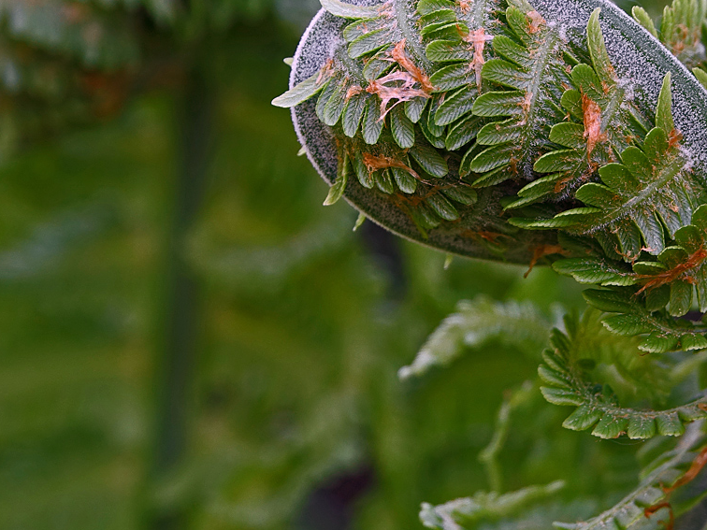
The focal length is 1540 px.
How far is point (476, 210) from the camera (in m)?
0.12
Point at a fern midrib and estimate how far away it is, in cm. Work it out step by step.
Pixel: (536, 97)
Opposite edges: (523, 175), (549, 21)
Size in pixels = sqrt((549 - 523)^2 + (175 - 21)^2) = 156 px
True size: about 1.2 cm
Depth = focal length * true size / size in pixels = 1540 * 1.2 / 156 = 11.8 cm
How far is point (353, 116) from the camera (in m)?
0.12
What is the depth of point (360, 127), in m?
0.12
